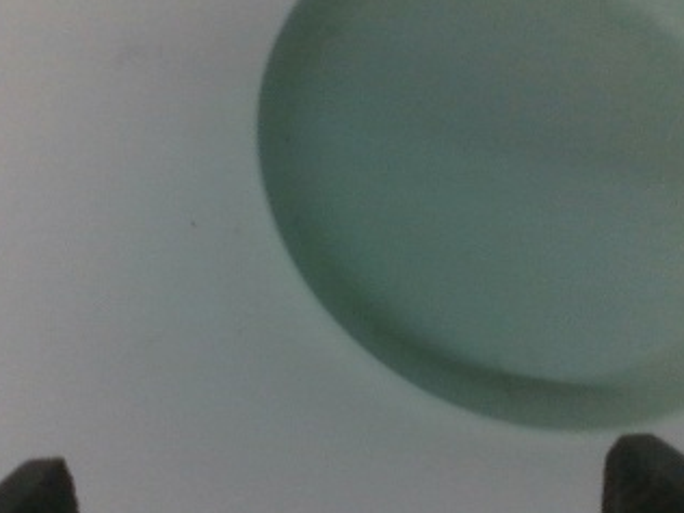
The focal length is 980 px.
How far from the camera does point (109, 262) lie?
29.4 centimetres

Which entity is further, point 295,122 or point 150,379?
point 295,122

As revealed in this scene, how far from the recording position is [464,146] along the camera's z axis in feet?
1.069

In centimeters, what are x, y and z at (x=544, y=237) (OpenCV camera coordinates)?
(6.6, -0.6, 31.8)

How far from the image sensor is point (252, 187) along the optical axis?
1.018 ft

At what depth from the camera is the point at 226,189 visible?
30.9 cm

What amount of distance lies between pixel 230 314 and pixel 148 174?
5.3 cm

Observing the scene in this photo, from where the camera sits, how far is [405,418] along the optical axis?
291mm

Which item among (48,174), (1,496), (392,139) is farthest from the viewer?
(392,139)

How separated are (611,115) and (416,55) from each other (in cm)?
7.0

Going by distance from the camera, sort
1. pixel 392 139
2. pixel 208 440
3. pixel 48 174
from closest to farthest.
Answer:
pixel 208 440, pixel 48 174, pixel 392 139

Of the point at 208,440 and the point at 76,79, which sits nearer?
the point at 208,440

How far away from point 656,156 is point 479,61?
69mm

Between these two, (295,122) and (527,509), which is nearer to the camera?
(527,509)

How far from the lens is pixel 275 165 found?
302 millimetres

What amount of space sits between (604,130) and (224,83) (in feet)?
0.427

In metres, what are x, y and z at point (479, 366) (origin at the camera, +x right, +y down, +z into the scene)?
(0.042, 0.034, 0.298)

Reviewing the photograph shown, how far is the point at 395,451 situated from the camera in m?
0.287

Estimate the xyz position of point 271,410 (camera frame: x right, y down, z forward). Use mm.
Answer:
(-21, 45, 286)

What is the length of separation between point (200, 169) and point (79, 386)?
0.078 meters

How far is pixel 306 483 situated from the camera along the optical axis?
0.279 meters

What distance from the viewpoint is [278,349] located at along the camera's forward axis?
0.292m
